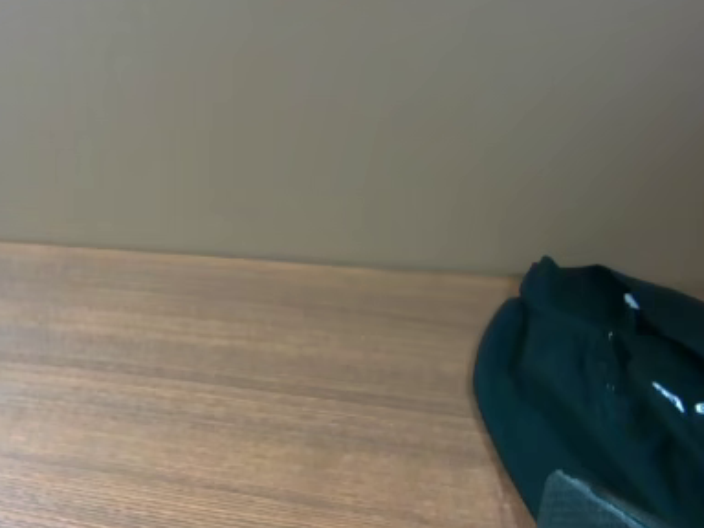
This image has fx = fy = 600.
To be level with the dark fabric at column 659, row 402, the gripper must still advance 25.6 centimeters.
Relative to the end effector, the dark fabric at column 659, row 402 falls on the right.
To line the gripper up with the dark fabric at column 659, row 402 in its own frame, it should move 26.0 centimeters to the right and 16.6 centimeters down.
